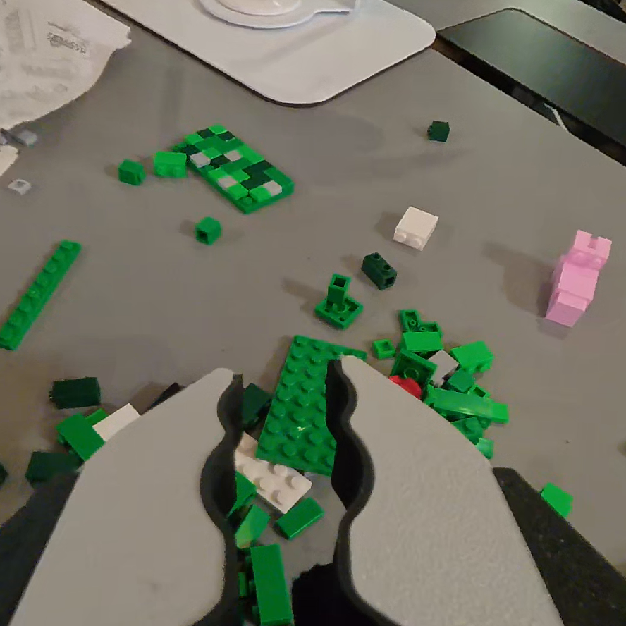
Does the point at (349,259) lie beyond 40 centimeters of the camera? no
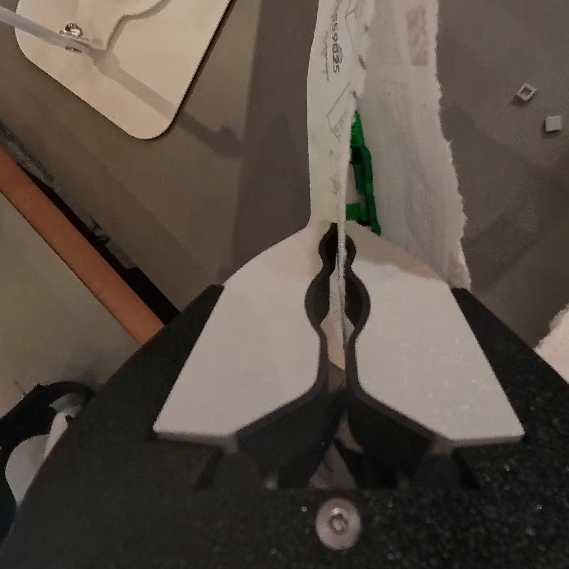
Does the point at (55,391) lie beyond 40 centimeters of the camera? no
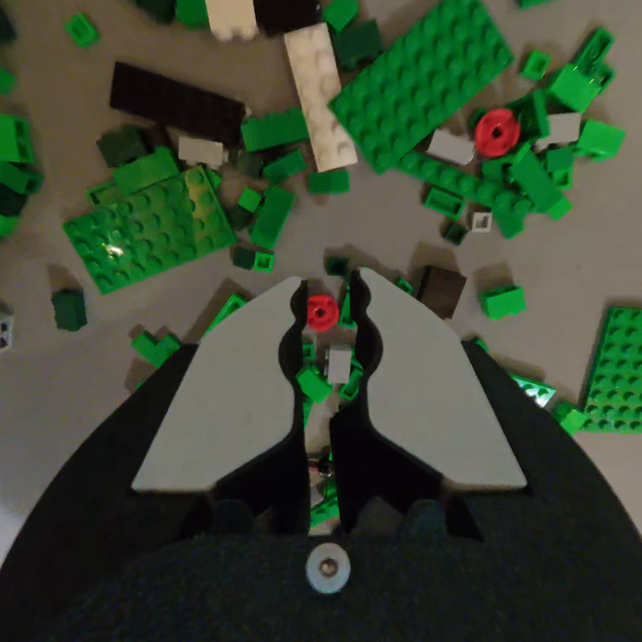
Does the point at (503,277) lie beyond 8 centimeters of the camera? yes
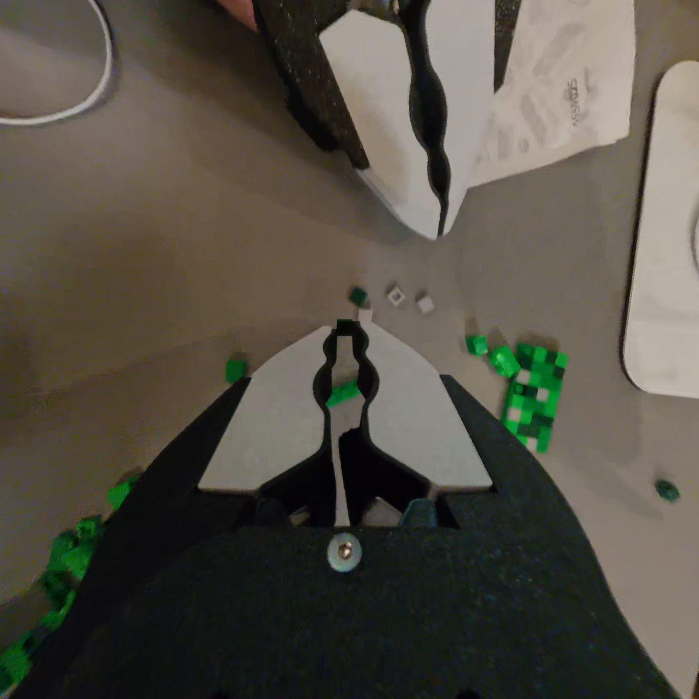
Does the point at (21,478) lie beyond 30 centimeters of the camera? no
